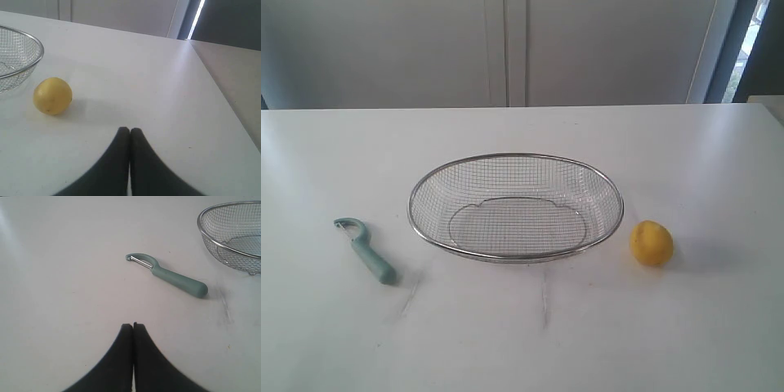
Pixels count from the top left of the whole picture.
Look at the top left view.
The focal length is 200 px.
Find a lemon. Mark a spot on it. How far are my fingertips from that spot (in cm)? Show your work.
Where the fingertips would meet: pixel (129, 142), depth: about 12.0 cm
Lemon: pixel (53, 95), depth: about 31.2 cm
Ahead = object depth - fingertip depth = 31.2 - 12.0 = 19.2 cm
Right of the fingertips: about -11.8 cm
Down from the fingertips: about -2.2 cm
Total distance = sqrt(ahead^2 + right^2 + down^2) = sqrt(19.2^2 + (-11.8)^2 + (-2.2)^2) = 22.6 cm
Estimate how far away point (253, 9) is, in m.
0.884
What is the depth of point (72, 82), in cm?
42.3
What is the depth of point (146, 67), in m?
0.528
